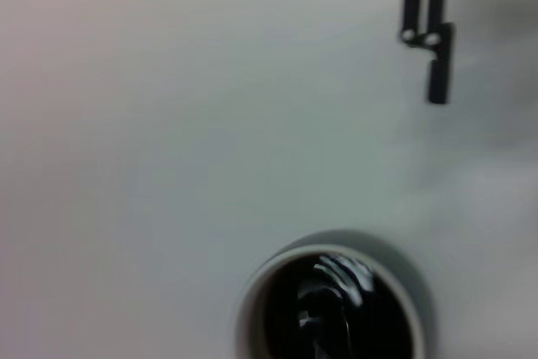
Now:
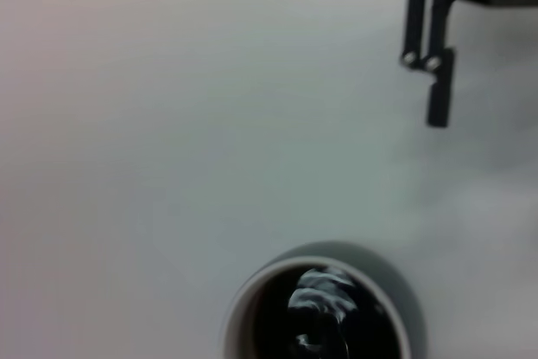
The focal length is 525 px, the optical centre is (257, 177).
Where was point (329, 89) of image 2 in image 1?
[327, 77]
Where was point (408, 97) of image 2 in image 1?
[408, 80]
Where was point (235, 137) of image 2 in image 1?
[235, 130]
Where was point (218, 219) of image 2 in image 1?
[222, 213]
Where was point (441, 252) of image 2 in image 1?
[448, 235]
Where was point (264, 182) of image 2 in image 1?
[267, 174]
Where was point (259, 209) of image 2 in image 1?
[263, 202]
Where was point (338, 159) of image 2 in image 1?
[340, 147]
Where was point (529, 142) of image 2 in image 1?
[532, 119]
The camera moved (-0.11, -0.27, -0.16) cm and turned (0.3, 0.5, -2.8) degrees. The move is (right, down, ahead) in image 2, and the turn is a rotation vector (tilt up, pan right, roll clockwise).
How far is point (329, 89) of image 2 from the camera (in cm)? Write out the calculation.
Same point in image 1: (327, 77)
Lens distortion: small
Without the rotation = (327, 77) rotated by (-0.3, -0.5, 2.8) degrees = (327, 83)
Shift in y = 83 - 89 = -6 px, too small to triangulate
Depth ≈ 27.7 cm
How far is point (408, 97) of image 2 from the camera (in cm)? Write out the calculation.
Same point in image 1: (408, 80)
Lens distortion: small
Without the rotation = (408, 80) rotated by (-0.3, -0.5, 2.8) degrees = (407, 90)
Shift in y = 90 - 97 = -7 px, too small to triangulate
Depth ≈ 26.4 cm
